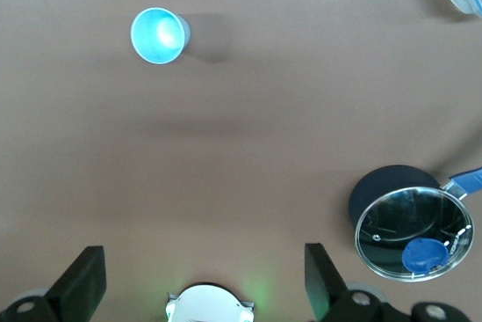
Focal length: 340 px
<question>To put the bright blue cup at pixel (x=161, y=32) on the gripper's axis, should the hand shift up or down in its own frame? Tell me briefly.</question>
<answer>You'd move up.</answer>
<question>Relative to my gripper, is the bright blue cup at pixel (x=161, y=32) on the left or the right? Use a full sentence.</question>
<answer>Relative to my fingers, the bright blue cup at pixel (x=161, y=32) is on my left.</answer>
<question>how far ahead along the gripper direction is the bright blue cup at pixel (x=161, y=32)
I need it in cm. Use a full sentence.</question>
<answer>Only counting the approach direction, the bright blue cup at pixel (x=161, y=32) is forward of the fingertip plane by 40 centimetres.</answer>
